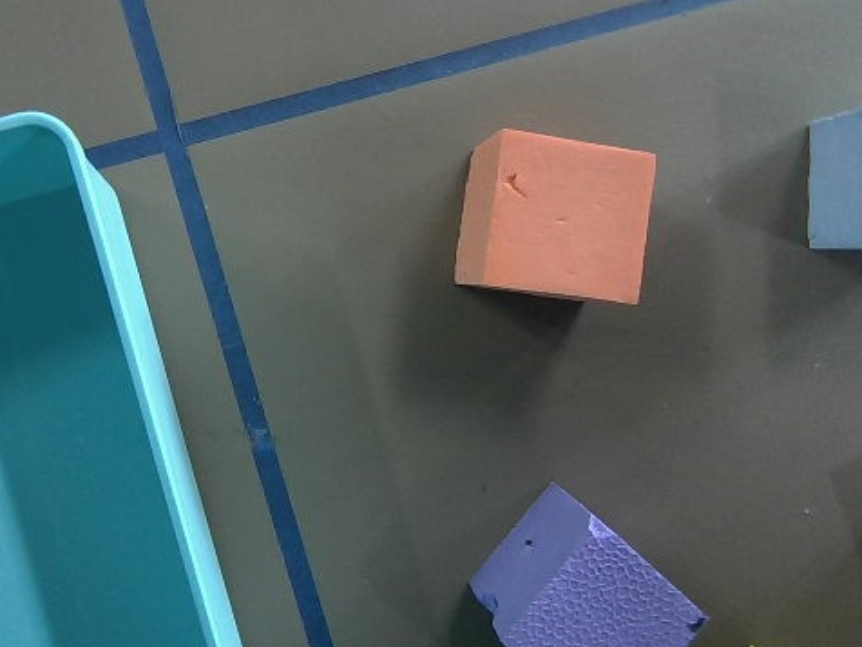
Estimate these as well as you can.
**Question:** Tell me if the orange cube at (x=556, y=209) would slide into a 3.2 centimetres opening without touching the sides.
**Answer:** no

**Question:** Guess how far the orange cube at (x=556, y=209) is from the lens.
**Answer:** 325 millimetres

